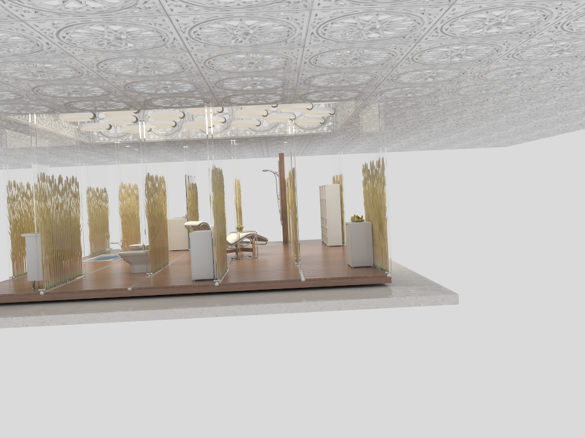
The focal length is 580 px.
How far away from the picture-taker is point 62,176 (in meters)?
9.16

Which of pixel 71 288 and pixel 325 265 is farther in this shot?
pixel 325 265

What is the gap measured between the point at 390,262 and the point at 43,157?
529 cm

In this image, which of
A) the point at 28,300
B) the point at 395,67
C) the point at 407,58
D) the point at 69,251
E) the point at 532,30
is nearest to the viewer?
the point at 532,30

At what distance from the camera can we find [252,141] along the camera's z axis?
52.0 feet

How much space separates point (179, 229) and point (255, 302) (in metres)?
7.42

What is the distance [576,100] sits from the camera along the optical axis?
432 inches

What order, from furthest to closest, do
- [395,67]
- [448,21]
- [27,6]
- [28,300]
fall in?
[28,300] > [395,67] > [448,21] > [27,6]

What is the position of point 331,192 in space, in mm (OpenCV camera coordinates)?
(923, -639, 13626)

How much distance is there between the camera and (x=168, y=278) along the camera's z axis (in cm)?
914

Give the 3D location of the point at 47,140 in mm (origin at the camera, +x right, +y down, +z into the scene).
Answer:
(-3662, -1174, 8601)

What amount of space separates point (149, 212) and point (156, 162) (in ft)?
3.93

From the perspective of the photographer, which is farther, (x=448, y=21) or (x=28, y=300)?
(x=28, y=300)

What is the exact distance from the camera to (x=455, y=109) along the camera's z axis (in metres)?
11.4

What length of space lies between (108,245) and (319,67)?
34.3ft

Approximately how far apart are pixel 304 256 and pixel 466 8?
7147mm

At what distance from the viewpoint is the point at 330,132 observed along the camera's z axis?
48.2 feet

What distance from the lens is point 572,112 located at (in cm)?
1273

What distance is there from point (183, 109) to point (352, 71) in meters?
7.97

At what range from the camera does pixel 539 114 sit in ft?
41.8

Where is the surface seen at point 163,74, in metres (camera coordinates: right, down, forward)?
(-1.61, -1.81, 7.17)

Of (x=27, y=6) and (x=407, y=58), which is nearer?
(x=27, y=6)

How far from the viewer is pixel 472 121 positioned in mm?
13603
